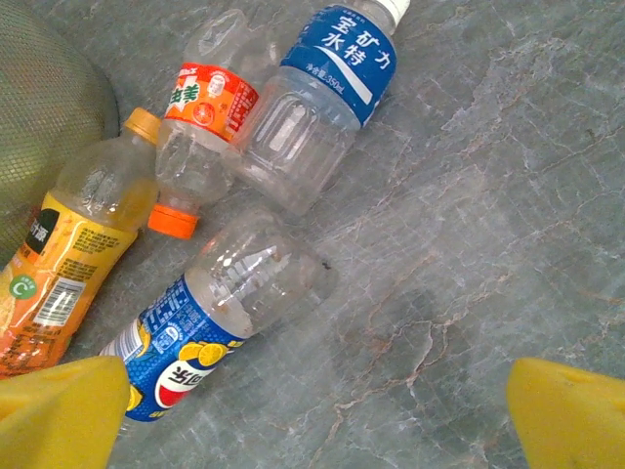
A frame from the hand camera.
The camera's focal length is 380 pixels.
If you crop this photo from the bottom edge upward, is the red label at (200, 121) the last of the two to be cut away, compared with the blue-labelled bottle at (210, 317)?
yes

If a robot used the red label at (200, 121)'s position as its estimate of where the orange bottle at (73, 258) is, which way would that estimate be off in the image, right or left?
right

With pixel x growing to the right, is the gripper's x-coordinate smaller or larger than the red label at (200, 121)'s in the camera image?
larger

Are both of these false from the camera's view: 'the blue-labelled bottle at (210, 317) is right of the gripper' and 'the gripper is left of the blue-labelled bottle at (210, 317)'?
yes

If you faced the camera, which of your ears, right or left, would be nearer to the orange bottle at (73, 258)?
right

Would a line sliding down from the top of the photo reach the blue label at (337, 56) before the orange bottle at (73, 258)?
yes

